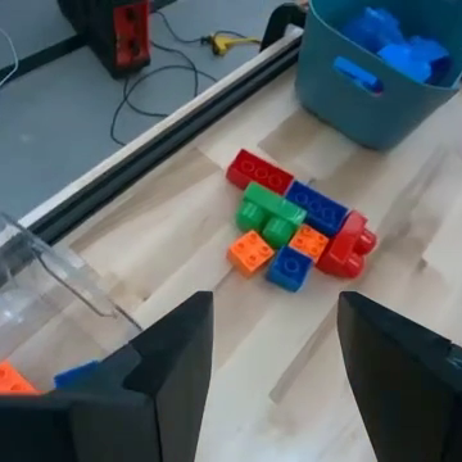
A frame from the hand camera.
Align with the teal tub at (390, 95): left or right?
Right.
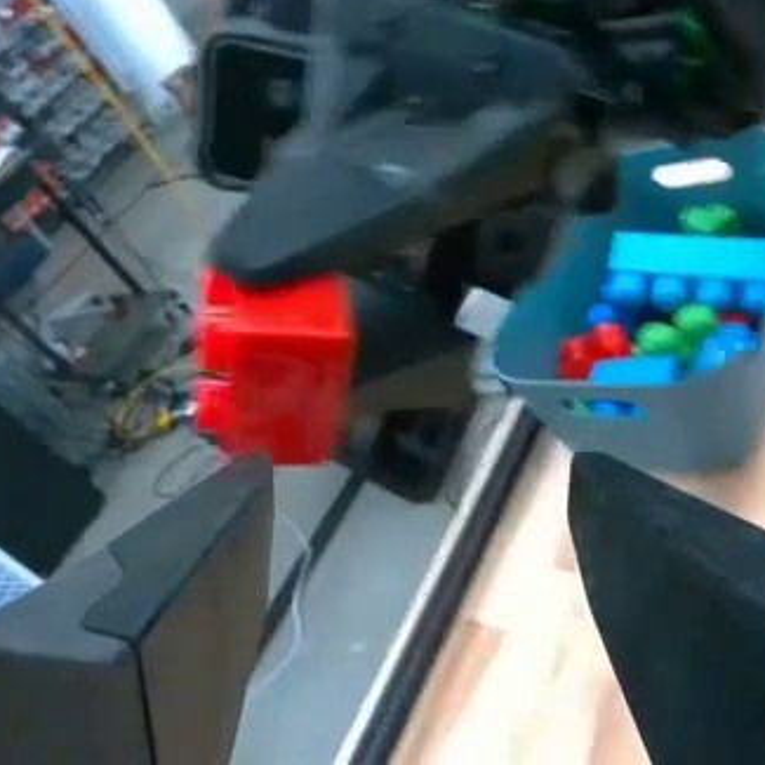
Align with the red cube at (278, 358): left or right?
Left.
